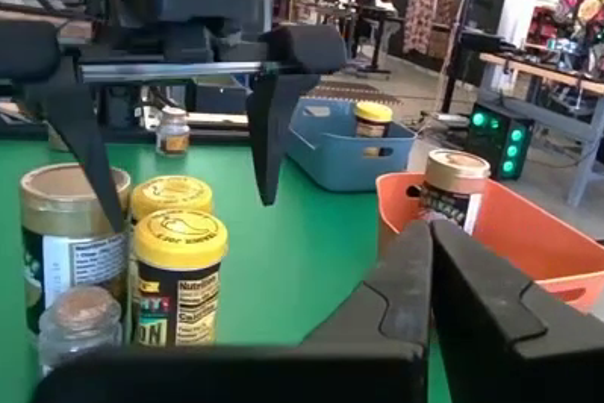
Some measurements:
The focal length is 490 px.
- the jar at pixel (80, 329) sideways distance from gripper: 169 millimeters to the left
- the tan lid at pixel (61, 203) horizontal offset from tool tip: 193 millimeters to the left
- the orange bin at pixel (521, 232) distance (gripper tips): 409 millimeters
- jaw tips to the tan lid at pixel (61, 203) forward along the gripper's pointing direction: 161 millimeters
